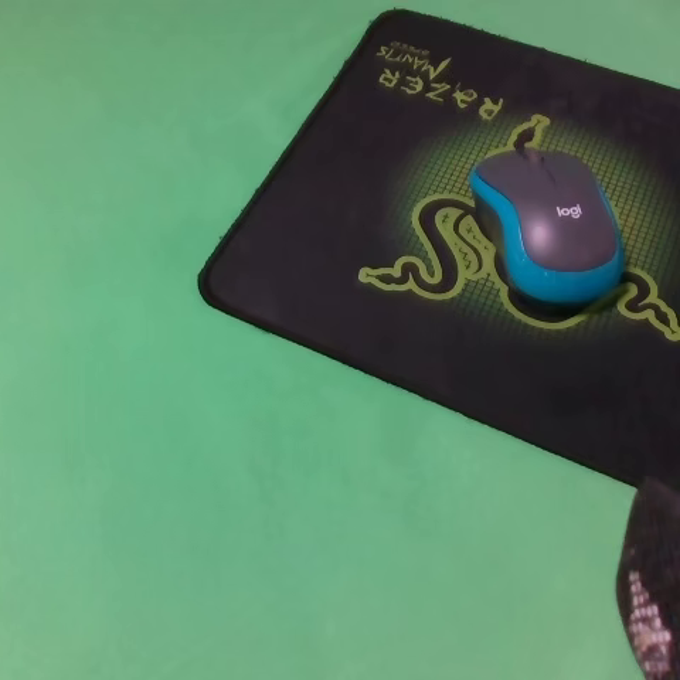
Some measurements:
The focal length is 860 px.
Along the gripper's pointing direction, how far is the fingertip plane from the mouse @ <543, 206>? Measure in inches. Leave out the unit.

11.6

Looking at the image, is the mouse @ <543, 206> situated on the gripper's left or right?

right

